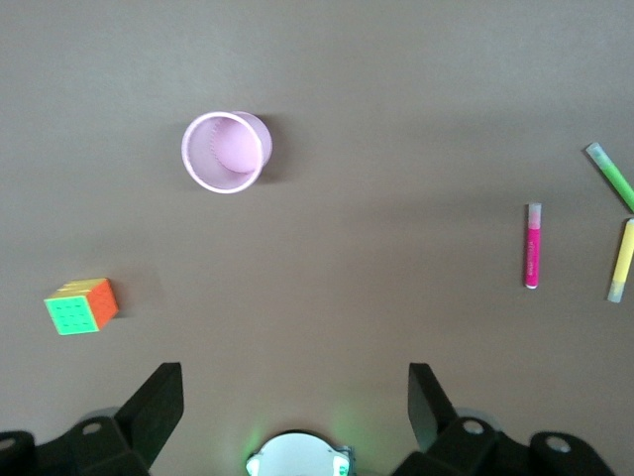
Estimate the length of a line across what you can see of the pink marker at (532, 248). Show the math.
Actual span ~ 13.1 cm
Endpoints: (531, 289), (534, 203)
Apparent span = sqrt((534 - 531)**2 + (289 - 203)**2) = 86 px
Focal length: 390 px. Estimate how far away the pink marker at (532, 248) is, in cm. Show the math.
Distance = focal length * actual span / apparent span = 390 * 13.1 / 86 = 59.4 cm
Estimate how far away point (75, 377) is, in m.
0.663
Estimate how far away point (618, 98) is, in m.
0.489
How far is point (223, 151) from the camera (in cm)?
51.7
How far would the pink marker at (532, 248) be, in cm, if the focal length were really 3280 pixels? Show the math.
Distance = focal length * actual span / apparent span = 3280 * 13.1 / 86 = 499.6 cm
